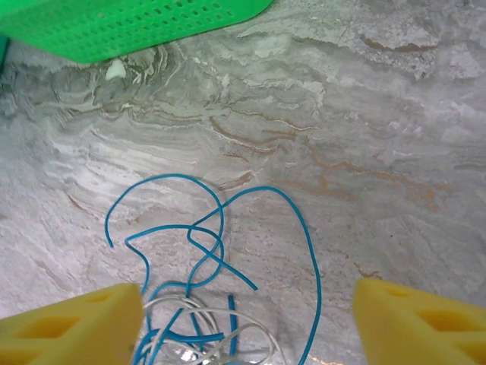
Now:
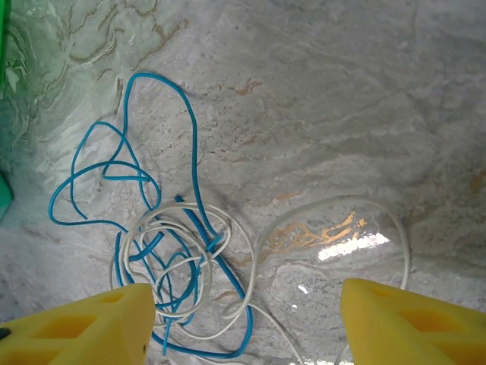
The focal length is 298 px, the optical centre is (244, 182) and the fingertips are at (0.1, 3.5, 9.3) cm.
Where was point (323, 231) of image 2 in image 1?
out of view
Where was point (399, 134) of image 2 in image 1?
out of view
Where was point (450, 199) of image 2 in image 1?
out of view
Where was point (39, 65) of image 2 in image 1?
[165, 92]
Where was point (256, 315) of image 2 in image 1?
out of view
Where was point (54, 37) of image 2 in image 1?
[206, 94]
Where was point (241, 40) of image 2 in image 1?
[388, 245]
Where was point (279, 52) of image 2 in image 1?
[414, 276]
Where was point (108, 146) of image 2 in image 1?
[184, 203]
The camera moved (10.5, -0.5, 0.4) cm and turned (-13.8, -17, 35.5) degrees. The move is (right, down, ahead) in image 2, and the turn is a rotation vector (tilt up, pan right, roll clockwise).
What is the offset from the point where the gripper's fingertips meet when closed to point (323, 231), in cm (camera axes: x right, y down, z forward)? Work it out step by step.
Same point in image 1: out of view, so can't triangulate
Estimated depth: about 12.0 cm
Right of the camera = (x - centre x) * depth / focal length = (323 - 244) * 12.0 / 298 = 3.2 cm
Down from the camera = (y - centre y) * depth / focal length = (231 - 182) * 12.0 / 298 = 2.0 cm
Offset = (right, down, depth) - fingertips = (3.2, 2.0, 12.0) - (0.1, 3.5, 9.3) = (3.1, -1.5, 2.7) cm
Between the fingers? no
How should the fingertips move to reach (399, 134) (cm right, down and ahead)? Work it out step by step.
Same point in image 1: out of view, so can't triangulate
Estimated depth: about 9.2 cm
Right of the camera = (x - centre x) * depth / focal length = (399 - 244) * 9.2 / 298 = 4.8 cm
Down from the camera = (y - centre y) * depth / focal length = (134 - 182) * 9.2 / 298 = -1.5 cm
Offset = (right, down, depth) - fingertips = (4.8, -1.5, 9.2) - (0.1, 3.5, 9.3) = (4.7, -5.0, -0.1) cm
Between the fingers? no
